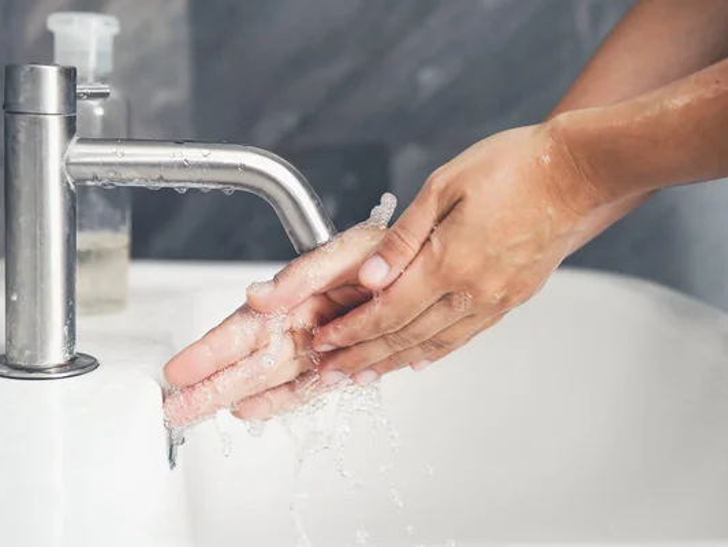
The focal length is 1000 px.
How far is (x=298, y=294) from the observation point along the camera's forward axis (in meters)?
0.64

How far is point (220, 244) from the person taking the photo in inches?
43.5

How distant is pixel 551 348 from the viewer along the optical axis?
85 cm

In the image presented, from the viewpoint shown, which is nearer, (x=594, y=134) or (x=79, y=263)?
(x=594, y=134)

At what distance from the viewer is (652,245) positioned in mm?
1107

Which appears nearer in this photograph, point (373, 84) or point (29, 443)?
point (29, 443)

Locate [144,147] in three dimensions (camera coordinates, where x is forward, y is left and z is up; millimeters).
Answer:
(538, 118, 68)

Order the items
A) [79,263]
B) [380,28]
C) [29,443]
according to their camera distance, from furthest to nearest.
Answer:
[380,28]
[79,263]
[29,443]

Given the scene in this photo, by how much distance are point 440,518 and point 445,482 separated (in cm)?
4

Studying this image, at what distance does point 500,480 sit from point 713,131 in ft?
1.17

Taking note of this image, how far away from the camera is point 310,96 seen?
3.52 ft

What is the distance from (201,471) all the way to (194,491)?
40mm

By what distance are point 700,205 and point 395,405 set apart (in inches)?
18.2

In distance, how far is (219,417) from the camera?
784 millimetres

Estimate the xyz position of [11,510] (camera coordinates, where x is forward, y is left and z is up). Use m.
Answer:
(0.46, 0.16, -0.11)

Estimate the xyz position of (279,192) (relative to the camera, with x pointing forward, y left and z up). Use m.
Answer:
(0.55, 0.05, 0.04)

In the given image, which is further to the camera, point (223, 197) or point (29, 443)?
point (223, 197)

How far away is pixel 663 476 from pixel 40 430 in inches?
17.3

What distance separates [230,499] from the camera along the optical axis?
74cm

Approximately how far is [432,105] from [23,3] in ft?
1.42

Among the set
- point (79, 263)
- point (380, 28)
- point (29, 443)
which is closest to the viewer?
point (29, 443)

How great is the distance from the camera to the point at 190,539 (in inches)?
23.5

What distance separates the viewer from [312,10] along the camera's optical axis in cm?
106
